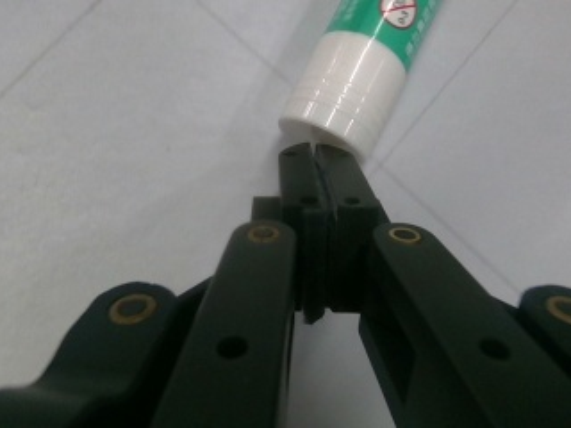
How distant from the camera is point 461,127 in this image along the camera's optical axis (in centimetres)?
12.1

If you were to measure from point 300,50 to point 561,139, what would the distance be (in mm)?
90

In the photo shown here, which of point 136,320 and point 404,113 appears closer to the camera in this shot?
point 136,320

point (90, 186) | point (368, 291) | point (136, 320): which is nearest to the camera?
point (136, 320)

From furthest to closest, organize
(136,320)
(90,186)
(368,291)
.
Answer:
(90,186) → (368,291) → (136,320)

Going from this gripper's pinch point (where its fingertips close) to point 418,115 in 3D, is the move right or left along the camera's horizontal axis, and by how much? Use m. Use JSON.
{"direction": "right", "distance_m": 0.036}

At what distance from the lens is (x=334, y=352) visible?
0.367 ft

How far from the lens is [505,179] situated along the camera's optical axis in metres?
0.12

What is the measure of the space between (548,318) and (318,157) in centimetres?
6.1

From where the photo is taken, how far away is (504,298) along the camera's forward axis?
0.12 meters

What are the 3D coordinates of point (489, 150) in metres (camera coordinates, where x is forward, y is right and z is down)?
(0.122, 0.065, -0.020)

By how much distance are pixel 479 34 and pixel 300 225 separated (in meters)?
0.09

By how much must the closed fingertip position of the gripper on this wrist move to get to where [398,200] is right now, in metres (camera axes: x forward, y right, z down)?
(0.009, 0.029, 0.001)

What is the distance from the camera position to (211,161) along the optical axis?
11.0 cm

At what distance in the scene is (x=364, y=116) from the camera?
103 mm

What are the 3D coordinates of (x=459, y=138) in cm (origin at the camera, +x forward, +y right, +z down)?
(12.1, 5.4, -2.4)

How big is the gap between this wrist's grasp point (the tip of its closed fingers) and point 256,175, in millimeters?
15

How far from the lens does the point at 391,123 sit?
11.8 centimetres

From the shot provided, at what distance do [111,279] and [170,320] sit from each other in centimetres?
5.3

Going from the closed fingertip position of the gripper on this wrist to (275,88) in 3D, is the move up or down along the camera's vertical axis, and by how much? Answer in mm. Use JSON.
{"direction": "up", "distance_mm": 32}

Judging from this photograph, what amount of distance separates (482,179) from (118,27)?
0.12 meters

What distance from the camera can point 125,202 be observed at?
10.7 centimetres

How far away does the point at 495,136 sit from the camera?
12.2cm

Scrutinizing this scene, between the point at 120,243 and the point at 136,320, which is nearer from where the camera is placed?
the point at 136,320

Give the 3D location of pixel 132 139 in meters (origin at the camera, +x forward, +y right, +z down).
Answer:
(0.108, -0.043, -0.021)

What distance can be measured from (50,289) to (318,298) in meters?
0.07

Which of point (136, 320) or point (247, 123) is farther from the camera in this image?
point (247, 123)
